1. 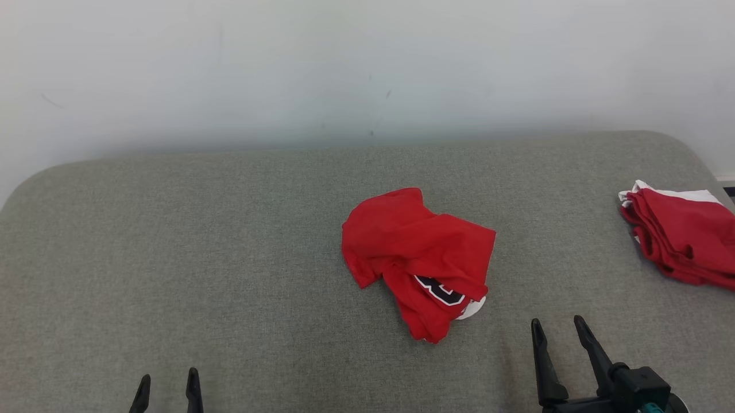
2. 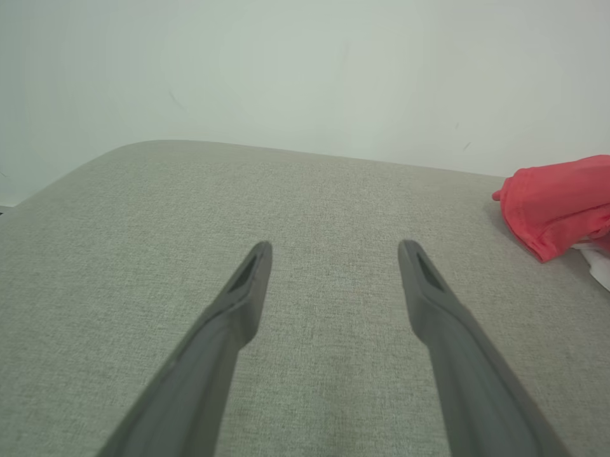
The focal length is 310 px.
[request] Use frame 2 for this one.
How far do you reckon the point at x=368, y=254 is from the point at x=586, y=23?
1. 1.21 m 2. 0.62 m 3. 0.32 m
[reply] 2. 0.62 m
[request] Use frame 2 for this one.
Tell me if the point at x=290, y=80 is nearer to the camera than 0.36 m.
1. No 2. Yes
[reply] 1. No
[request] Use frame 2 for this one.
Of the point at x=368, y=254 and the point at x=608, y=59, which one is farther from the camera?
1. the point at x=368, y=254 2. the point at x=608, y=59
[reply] 2. the point at x=608, y=59
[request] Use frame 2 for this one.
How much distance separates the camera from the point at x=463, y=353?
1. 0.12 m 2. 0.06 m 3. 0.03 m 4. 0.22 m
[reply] 2. 0.06 m
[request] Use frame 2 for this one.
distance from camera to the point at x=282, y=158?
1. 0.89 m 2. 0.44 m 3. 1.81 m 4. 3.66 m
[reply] 2. 0.44 m
